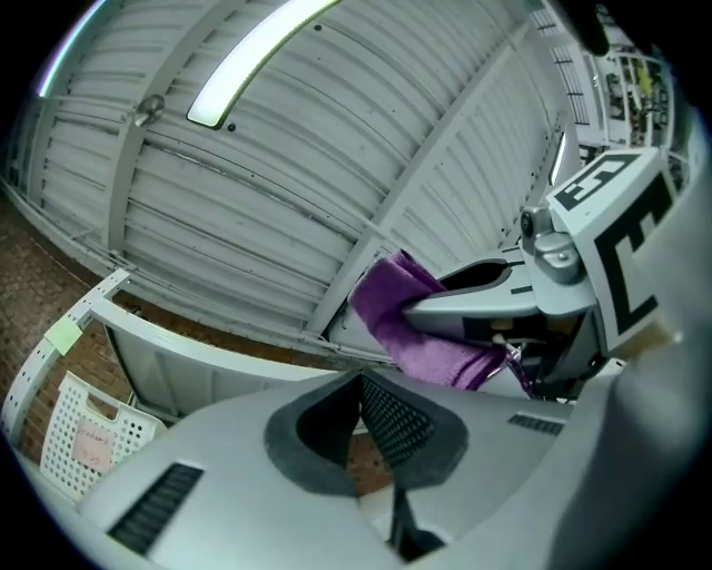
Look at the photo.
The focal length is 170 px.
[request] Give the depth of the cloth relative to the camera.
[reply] 0.121 m
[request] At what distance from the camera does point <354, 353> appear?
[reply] 1.452 m
